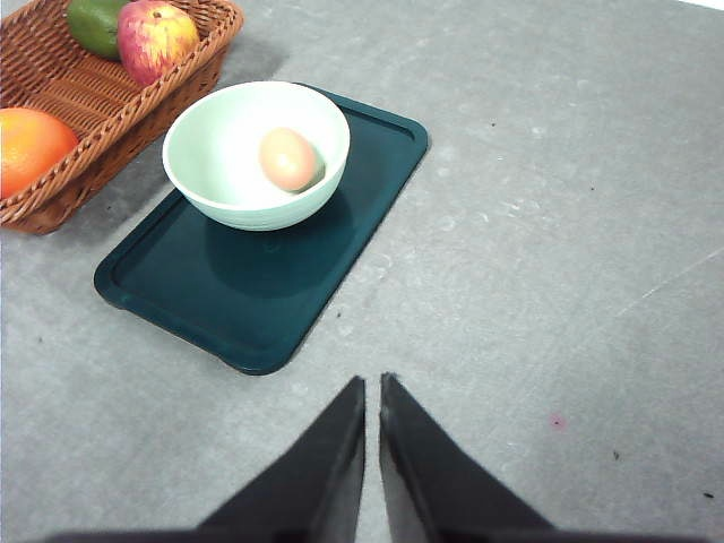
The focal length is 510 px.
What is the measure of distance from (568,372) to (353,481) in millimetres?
281

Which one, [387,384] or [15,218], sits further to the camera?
[15,218]

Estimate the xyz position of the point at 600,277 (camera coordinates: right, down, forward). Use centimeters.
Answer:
(16.9, 0.6, 38.1)

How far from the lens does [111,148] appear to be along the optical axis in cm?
40.8

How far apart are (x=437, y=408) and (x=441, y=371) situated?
0.085 ft

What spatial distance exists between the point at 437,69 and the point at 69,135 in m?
0.337

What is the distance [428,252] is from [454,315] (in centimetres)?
5.7

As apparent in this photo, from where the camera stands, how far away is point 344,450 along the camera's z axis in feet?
0.289

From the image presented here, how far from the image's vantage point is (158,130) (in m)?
0.457

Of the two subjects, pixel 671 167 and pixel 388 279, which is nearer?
pixel 388 279

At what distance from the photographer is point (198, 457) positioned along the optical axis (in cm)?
31.0

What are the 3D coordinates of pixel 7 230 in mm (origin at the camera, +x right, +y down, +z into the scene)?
(-289, -32, 406)

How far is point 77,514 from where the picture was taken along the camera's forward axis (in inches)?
11.52

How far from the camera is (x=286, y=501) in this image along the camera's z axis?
0.073 m

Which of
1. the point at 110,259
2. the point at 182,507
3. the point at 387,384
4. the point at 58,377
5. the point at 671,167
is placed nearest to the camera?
the point at 387,384

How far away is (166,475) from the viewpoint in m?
0.305

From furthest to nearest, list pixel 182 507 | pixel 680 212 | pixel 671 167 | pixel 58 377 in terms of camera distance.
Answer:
pixel 671 167
pixel 680 212
pixel 58 377
pixel 182 507

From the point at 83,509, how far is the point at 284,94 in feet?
1.029

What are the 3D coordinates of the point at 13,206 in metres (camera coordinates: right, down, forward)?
(-0.236, -0.042, 0.338)

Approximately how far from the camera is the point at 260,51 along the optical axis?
0.535 m

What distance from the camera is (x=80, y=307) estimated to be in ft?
1.206

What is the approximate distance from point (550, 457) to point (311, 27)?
0.483 meters

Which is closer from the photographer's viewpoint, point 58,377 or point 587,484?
point 587,484
